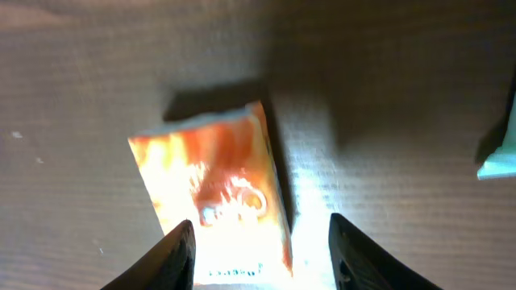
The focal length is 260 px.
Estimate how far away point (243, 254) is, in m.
0.107
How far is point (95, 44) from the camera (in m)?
0.118
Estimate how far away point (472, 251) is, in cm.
11.8
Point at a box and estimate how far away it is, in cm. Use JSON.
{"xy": [214, 193], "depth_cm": 9.8}
